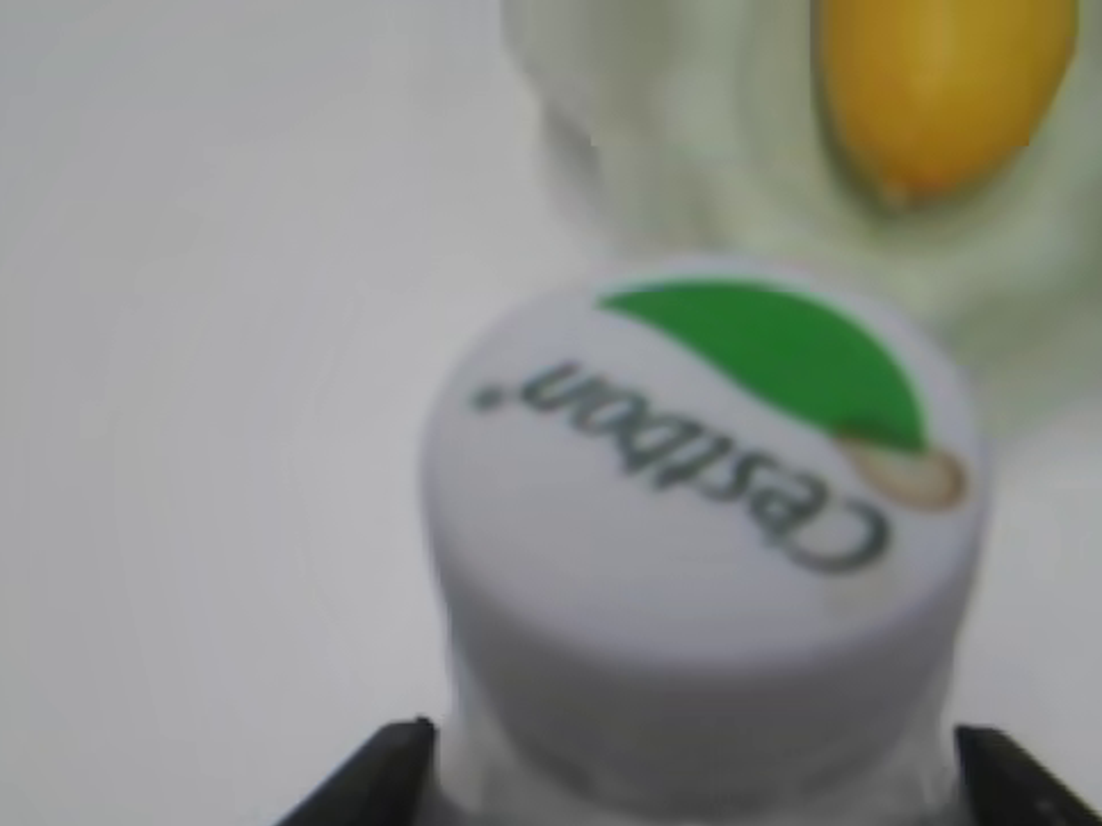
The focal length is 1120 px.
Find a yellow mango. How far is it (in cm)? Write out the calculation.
Position in the image: (934, 85)
Edge pixels: (822, 102), (1052, 102)
Apparent size = 1052 - 822 = 230 px
Real size ≈ 5.7 cm
Distance from the camera = focal length · real size / apparent size = 1120 · 5.7 / 230 = 27.8 cm
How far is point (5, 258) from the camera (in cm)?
29.5
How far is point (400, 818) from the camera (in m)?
0.102
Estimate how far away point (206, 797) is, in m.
0.271
